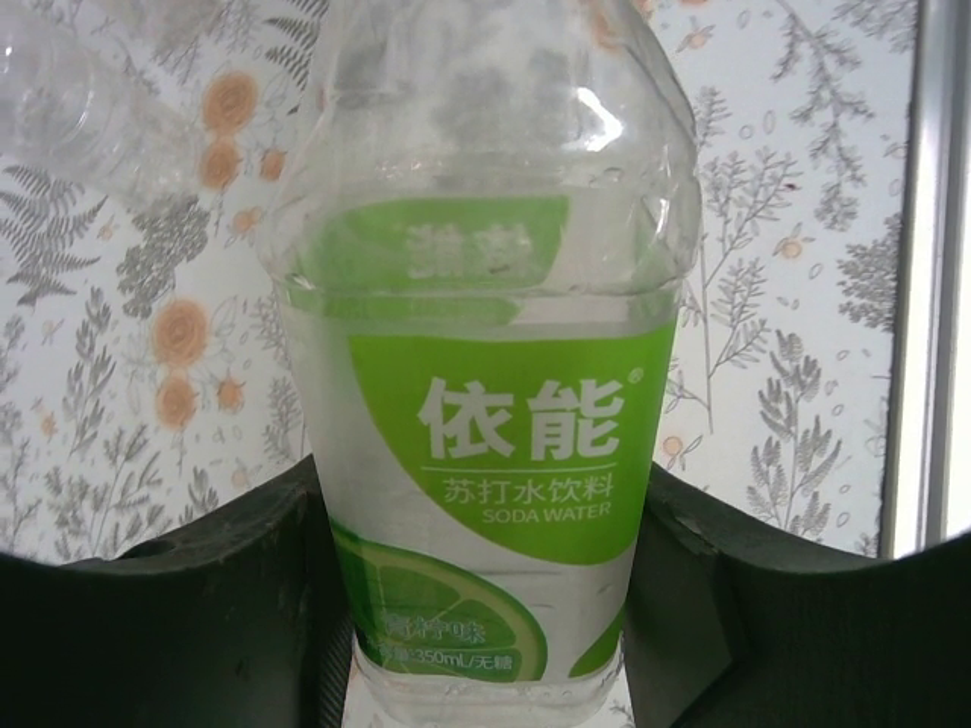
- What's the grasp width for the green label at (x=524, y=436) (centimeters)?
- I'd put it at 3.7 cm.
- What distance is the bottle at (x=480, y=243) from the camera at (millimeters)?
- 68 mm or so.
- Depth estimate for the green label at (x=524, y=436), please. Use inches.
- Looks like 3.0 in.
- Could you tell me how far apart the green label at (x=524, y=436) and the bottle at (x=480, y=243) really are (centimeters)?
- ~2.6 cm
